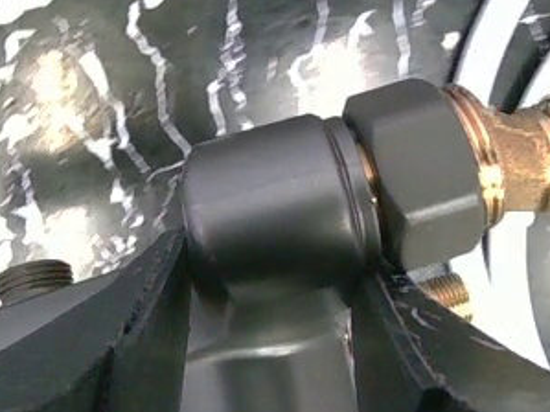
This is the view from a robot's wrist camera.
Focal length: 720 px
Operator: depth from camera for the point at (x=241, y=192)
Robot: The camera is 10.8 cm from the point at (x=241, y=192).
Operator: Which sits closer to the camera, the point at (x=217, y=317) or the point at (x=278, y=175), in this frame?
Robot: Closer: the point at (x=278, y=175)
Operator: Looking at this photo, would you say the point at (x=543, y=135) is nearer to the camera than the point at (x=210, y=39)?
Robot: yes
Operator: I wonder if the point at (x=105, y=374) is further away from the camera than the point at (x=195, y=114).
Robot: no
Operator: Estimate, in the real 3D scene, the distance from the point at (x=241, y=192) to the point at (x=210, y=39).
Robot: It comes to 18.7 cm.
